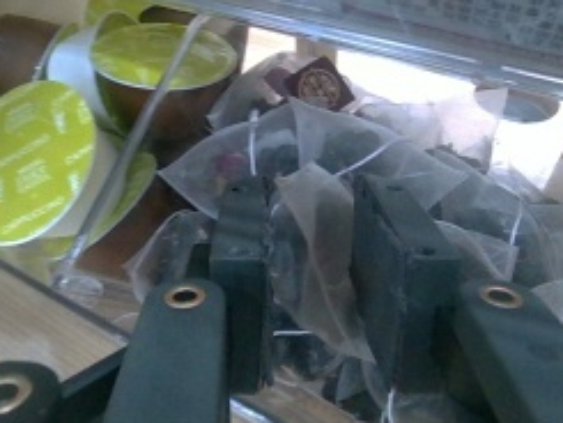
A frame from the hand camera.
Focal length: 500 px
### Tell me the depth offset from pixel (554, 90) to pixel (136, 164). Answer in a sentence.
The depth of pixel (136, 164) minus the depth of pixel (554, 90) comes out to 65mm.

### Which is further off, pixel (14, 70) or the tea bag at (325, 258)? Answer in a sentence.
For pixel (14, 70) versus the tea bag at (325, 258), the deeper object is pixel (14, 70).

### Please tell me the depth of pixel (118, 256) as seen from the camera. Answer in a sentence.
The camera depth at pixel (118, 256) is 162mm.

